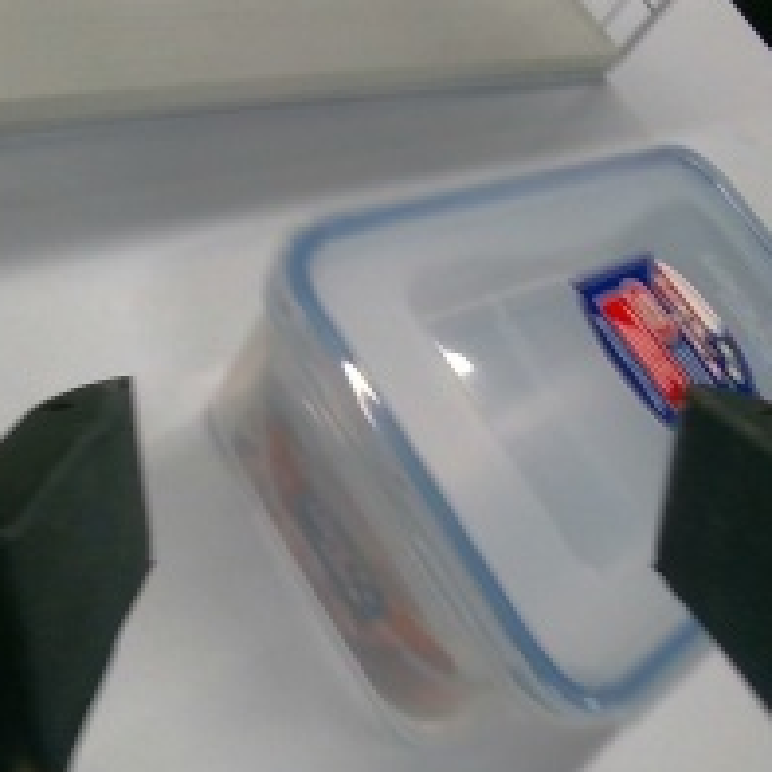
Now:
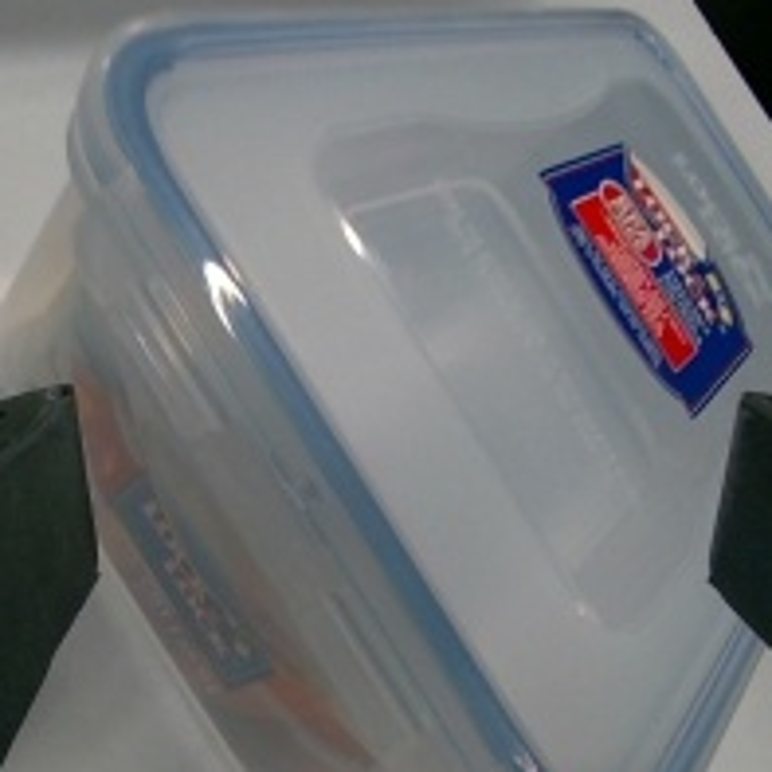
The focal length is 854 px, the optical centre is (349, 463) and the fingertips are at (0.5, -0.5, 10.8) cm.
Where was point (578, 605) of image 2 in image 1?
[580, 563]
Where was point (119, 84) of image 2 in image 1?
[290, 257]
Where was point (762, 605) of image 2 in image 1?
[696, 584]
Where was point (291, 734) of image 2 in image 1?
[400, 653]
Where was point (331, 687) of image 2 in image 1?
[418, 608]
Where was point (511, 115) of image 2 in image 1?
[555, 242]
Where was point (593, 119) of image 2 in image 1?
[627, 236]
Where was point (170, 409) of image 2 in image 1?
[324, 445]
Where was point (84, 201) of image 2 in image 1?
[272, 323]
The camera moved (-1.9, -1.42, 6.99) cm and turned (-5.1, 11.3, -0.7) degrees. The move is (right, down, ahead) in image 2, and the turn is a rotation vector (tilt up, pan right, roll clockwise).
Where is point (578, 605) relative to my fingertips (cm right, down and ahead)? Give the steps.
Same point in image 1: (580, 563)
Lens distortion: small
Without the rotation = (580, 563) rotated by (5.1, -11.3, 0.7) degrees = (405, 486)
Parallax in x = 405 - 578 = -173 px
Pixels from centre = 405 - 349 = 56 px
Depth = (focal length * move right - pixels from centre * move ahead) / parallax = (854 * (-1.9) - 56 * 6.99) / (-173) = (-1622.6 - 391.44) / (-173) = -2014.04 / (-173) = 11.6 cm
Right of the camera = (x - centre x) * depth / focal length = (578 - 349) * 11.6 / 854 = 3.1 cm
Down from the camera = (y - centre y) * depth / focal length = (605 - 463) * 11.6 / 854 = 1.9 cm
Offset = (right, down, depth) - fingertips = (3.1, 1.9, 11.6) - (0.5, -0.5, 10.8) = (2.6, 2.4, 0.8) cm
Between the fingers? no
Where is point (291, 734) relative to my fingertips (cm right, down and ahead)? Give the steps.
Same point in image 1: (400, 653)
Lens distortion: small
Without the rotation = (400, 653) rotated by (5.1, -11.3, 0.7) degrees = (229, 575)
Parallax in y = 575 - 734 = -159 px
Pixels from centre = 575 - 463 = 112 px
Depth = (focal length * move down - pixels from centre * move ahead) / parallax = (854 * (-1.42) - 112 * 6.99) / (-159) = (-1212.68 - 782.88) / (-159) = -1995.56 / (-159) = 12.6 cm
Right of the camera = (x - centre x) * depth / focal length = (291 - 349) * 12.6 / 854 = -0.9 cm
Down from the camera = (y - centre y) * depth / focal length = (734 - 463) * 12.6 / 854 = 4.0 cm
Offset = (right, down, depth) - fingertips = (-0.9, 4.0, 12.6) - (0.5, -0.5, 10.8) = (-1.4, 4.5, 1.8) cm
Between the fingers? no
